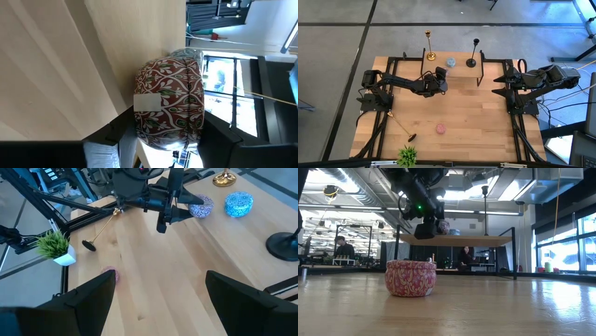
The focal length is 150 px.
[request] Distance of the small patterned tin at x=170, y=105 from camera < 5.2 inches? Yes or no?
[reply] Yes.
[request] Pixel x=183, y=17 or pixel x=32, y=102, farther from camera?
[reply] Pixel x=183, y=17.
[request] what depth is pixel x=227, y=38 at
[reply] 158 inches.
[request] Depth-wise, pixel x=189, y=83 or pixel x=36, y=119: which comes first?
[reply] Pixel x=189, y=83.
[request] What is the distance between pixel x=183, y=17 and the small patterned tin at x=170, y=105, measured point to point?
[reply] 7 inches.
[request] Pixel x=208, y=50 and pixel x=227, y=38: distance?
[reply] 23 inches.
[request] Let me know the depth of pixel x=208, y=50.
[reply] 173 inches.
